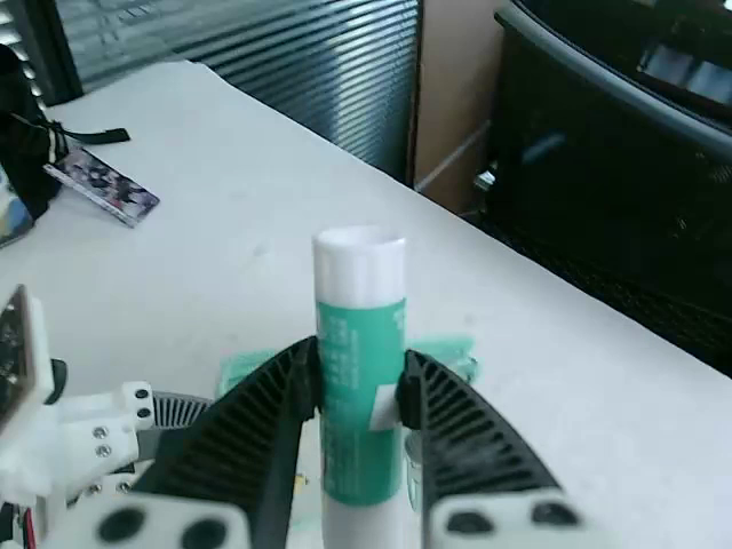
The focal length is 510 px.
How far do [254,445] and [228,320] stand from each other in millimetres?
389

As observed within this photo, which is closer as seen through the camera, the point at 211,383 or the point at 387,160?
the point at 211,383

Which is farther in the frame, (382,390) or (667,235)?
(667,235)

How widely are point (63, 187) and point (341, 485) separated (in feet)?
1.82

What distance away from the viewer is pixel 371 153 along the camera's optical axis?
4.222ft

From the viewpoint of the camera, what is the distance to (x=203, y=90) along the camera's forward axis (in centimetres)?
70.8

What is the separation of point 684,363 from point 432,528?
51.1 cm

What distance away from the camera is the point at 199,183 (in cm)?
58.6

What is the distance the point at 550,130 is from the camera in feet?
1.95

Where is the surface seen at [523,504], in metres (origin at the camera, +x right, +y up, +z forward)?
(0.022, -0.035, 0.079)

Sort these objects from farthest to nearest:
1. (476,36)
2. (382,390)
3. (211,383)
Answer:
(476,36)
(211,383)
(382,390)

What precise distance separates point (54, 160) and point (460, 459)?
55.5 cm

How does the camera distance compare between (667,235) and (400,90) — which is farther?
(400,90)

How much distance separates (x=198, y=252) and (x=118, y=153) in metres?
0.19

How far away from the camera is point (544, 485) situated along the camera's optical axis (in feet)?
0.28

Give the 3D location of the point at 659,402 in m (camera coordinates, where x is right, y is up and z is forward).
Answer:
(0.253, -0.114, 0.465)

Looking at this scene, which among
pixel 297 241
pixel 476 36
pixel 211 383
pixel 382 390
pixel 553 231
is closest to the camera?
pixel 382 390

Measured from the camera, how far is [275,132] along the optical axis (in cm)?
66.4

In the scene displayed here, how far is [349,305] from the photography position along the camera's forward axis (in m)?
0.12

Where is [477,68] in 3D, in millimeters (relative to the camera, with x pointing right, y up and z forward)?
(243, 503, 1257)

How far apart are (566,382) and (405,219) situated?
24.3 cm

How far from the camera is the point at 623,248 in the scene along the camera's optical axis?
648 millimetres

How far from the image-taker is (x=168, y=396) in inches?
9.90
